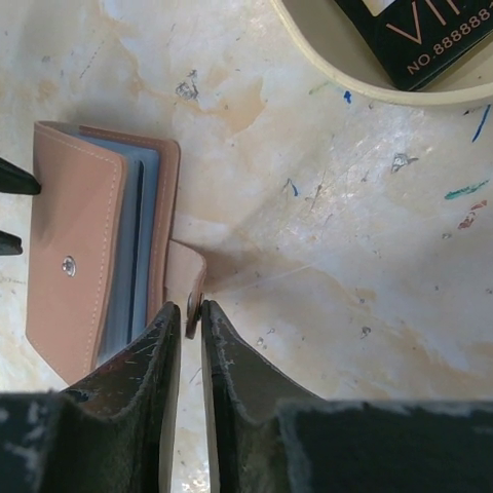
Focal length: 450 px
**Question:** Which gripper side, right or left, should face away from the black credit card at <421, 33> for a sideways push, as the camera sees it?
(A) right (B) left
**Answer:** (B) left

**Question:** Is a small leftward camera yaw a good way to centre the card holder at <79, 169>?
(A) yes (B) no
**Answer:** (A) yes

